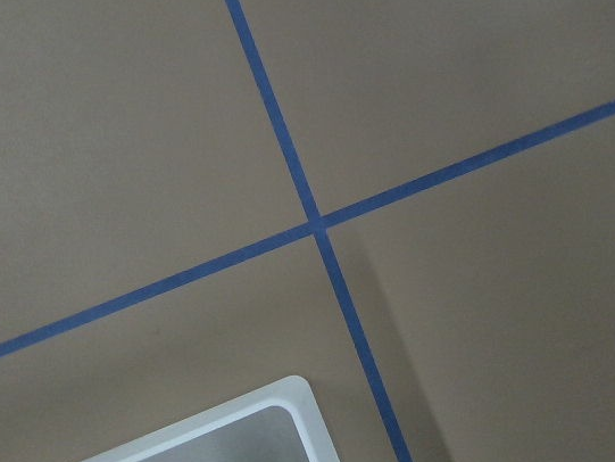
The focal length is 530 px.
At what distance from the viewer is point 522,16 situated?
37.5 cm

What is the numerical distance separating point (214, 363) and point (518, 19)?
33.4cm

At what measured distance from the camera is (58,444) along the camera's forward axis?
405 mm

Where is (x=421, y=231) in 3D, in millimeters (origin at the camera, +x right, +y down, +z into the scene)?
(82, 0, 380)

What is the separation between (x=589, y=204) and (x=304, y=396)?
0.246 meters

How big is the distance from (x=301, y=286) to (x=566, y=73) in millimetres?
244

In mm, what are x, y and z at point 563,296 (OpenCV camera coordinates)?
(181, 46, 368)

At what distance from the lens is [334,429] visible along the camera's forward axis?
15.08 inches

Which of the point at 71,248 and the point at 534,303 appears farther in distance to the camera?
the point at 71,248

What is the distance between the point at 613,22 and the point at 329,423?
353 mm

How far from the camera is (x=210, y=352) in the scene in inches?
15.54

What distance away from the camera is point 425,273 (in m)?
0.379

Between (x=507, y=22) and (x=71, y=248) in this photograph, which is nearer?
(x=507, y=22)

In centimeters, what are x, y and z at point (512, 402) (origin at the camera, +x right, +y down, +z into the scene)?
(14.6, 12.2, 37.1)

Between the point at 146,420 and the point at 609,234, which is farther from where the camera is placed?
the point at 146,420

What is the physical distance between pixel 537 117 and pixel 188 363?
12.24 inches

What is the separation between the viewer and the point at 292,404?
15.19 inches

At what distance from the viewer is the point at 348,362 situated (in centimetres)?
38.3

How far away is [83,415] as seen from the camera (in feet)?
1.325

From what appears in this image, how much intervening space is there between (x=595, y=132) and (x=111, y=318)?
1.239 feet

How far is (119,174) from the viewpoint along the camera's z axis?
40.5 centimetres
